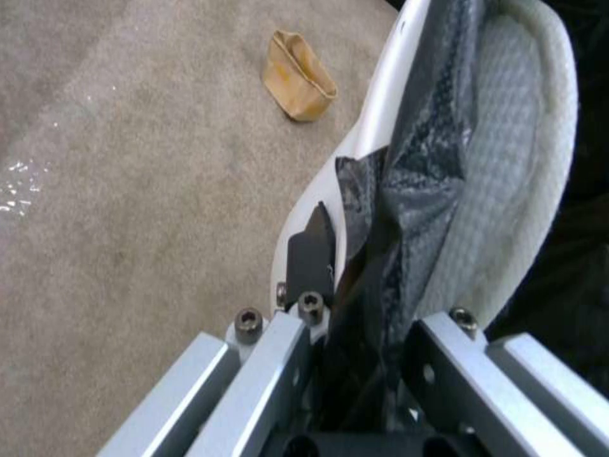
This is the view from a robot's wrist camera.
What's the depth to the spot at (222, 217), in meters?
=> approx. 0.510 m
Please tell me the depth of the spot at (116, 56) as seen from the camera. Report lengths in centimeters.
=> approx. 55.2 cm
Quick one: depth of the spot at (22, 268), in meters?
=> approx. 0.365 m
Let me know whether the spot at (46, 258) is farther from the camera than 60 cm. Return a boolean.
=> false
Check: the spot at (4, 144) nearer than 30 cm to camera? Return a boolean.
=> false
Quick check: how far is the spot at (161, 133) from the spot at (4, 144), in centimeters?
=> approx. 20.1 cm
